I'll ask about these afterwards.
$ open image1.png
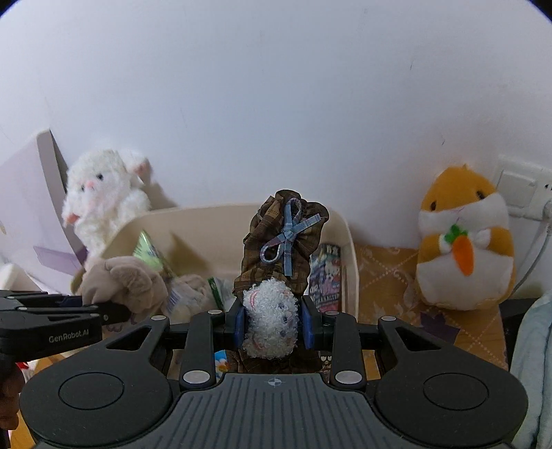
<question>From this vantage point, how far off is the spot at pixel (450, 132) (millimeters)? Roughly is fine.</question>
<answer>214 mm.</answer>
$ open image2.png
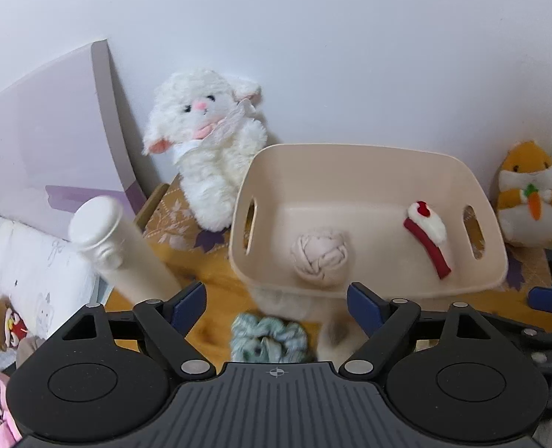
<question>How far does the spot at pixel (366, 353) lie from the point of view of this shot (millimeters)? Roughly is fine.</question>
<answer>I'd estimate 66 mm.</answer>
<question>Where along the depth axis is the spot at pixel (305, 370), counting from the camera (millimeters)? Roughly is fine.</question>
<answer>About 61 mm.</answer>
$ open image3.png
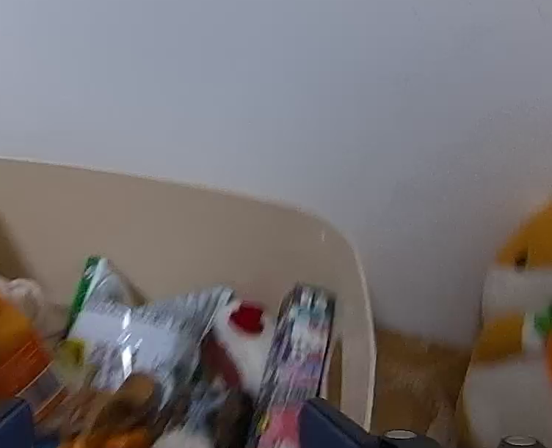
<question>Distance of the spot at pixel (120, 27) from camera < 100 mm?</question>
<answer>no</answer>
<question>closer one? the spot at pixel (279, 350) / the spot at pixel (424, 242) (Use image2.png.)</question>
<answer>the spot at pixel (279, 350)</answer>
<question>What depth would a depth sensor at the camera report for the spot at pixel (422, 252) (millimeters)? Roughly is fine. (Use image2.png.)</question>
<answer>Looks like 327 mm.</answer>
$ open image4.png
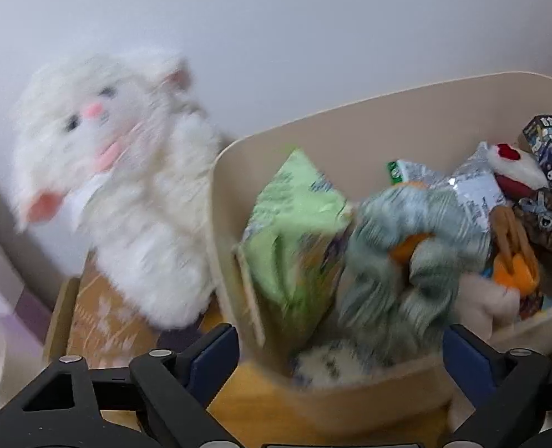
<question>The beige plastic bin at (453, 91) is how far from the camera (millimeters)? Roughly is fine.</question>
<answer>It's 287 mm away.</answer>
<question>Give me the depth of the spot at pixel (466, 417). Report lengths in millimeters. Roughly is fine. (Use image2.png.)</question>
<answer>36 mm, roughly.</answer>
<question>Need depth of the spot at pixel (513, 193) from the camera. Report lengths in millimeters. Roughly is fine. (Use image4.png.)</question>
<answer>294 mm or so.</answer>
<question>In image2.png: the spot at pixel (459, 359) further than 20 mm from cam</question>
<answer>yes</answer>
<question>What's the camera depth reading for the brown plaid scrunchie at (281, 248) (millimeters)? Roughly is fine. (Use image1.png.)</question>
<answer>The camera is 126 mm from the brown plaid scrunchie at (281, 248).</answer>
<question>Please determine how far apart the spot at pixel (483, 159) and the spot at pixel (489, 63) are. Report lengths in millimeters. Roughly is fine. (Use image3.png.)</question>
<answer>It's about 61 mm.</answer>
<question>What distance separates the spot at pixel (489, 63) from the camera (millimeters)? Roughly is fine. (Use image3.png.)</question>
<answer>Looks like 295 mm.</answer>
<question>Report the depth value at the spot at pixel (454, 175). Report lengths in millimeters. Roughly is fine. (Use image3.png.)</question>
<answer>337 mm from the camera.</answer>
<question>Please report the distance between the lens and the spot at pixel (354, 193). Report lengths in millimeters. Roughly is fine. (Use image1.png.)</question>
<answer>It's about 327 mm away.</answer>
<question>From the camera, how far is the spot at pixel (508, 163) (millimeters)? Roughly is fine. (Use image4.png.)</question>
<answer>About 302 mm.</answer>
